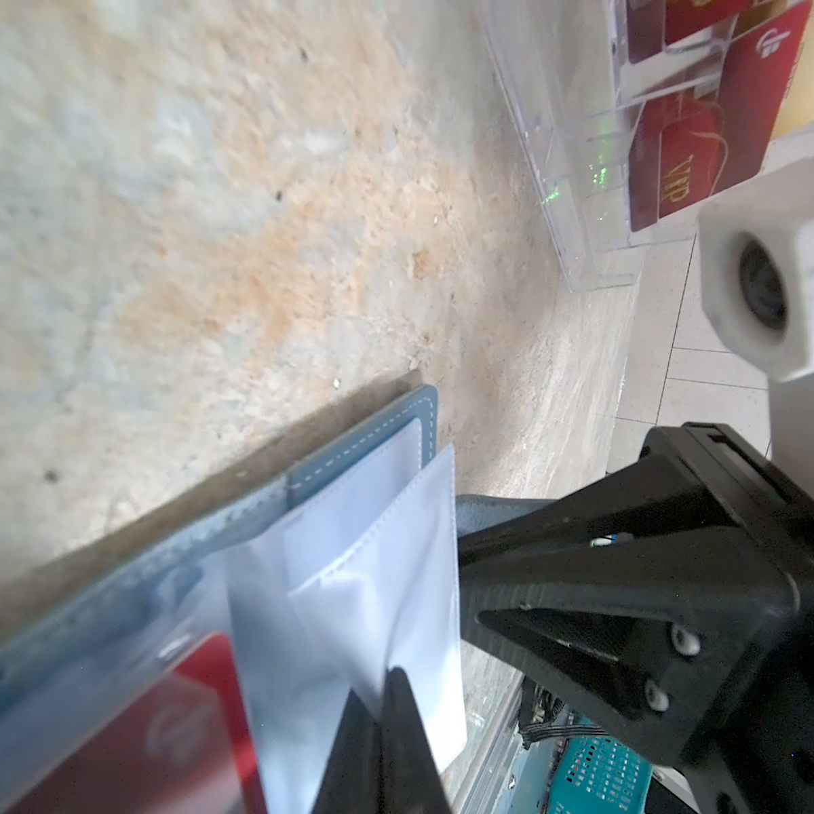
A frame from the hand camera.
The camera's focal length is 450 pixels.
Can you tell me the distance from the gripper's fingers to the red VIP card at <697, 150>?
232 mm
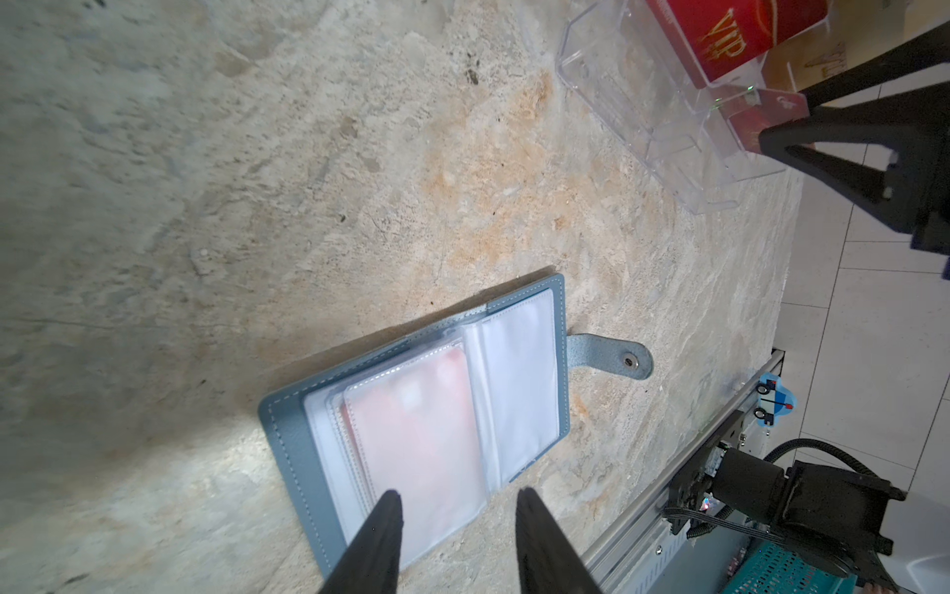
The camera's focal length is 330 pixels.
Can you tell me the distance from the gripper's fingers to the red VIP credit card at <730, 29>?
245 mm
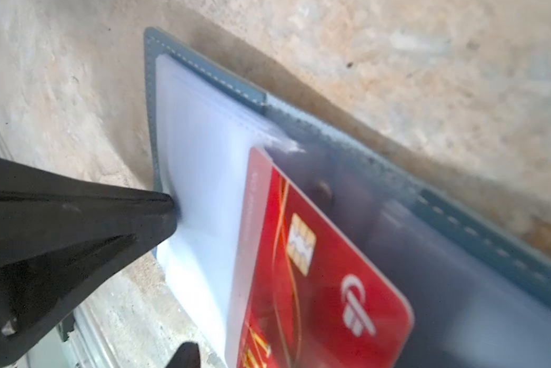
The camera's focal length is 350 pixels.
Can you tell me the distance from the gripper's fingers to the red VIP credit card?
32 mm
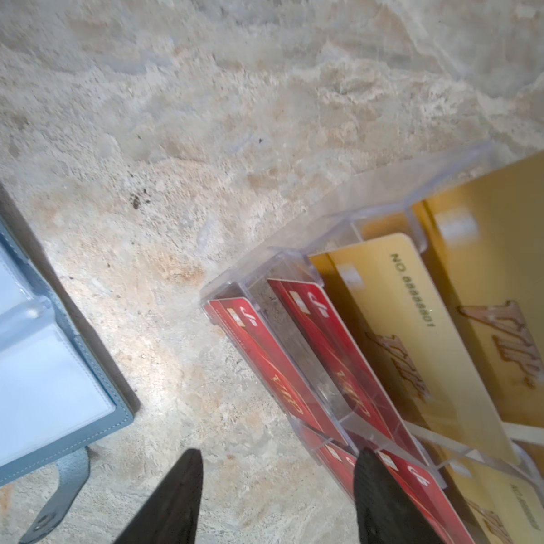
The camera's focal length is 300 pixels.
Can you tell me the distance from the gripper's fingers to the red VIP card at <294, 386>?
57 mm
